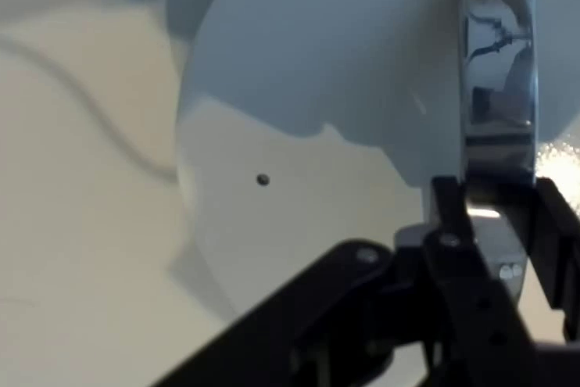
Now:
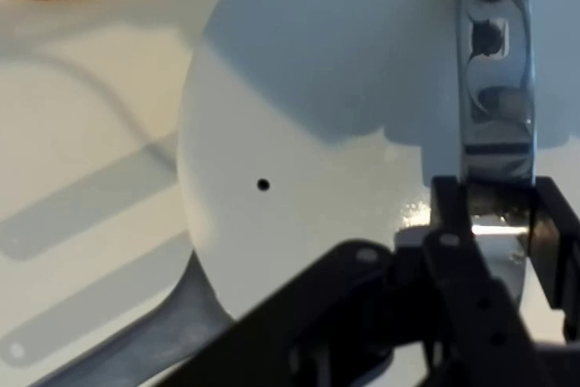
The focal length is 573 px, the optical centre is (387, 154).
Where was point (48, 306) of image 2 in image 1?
out of view
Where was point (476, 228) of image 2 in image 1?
moved
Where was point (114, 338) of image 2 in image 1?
out of view
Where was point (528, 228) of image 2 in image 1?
moved
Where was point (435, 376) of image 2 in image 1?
on the gripper
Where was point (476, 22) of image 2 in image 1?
moved
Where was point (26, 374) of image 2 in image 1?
out of view
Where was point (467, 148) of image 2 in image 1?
moved
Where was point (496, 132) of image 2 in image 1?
moved
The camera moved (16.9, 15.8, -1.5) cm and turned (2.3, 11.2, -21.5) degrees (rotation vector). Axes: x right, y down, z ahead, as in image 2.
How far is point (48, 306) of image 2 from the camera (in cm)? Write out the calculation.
In image 1: out of view, so can't triangulate
Depth ≈ 35.3 cm
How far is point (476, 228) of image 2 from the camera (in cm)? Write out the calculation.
In image 1: it moved, so can't triangulate
Depth ≈ 16.6 cm
